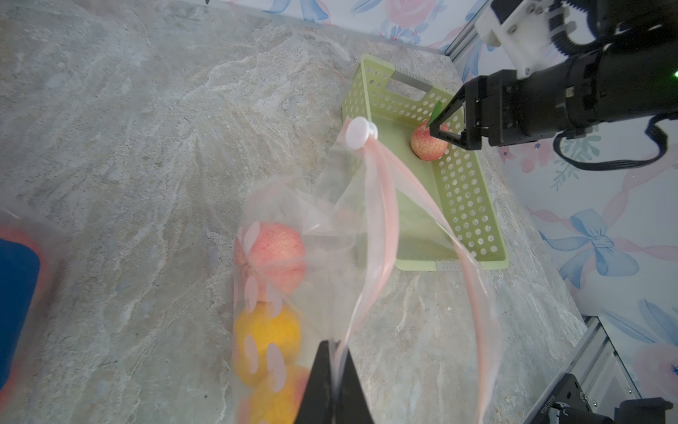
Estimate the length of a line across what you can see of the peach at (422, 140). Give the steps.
Real size ≈ 6.4 cm
Endpoints: (413, 131), (440, 157)
Size in pixels = sqrt((440 - 413)^2 + (157 - 131)^2) = 37 px
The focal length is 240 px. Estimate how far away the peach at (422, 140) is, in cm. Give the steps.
Depth = focal length * real size / size in pixels = 240 * 6.4 / 37 = 41.5 cm
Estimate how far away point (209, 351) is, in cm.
22.7
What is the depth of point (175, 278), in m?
0.234
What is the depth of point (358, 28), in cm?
53.0
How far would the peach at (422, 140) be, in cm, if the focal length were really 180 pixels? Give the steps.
Depth = focal length * real size / size in pixels = 180 * 6.4 / 37 = 31.1 cm
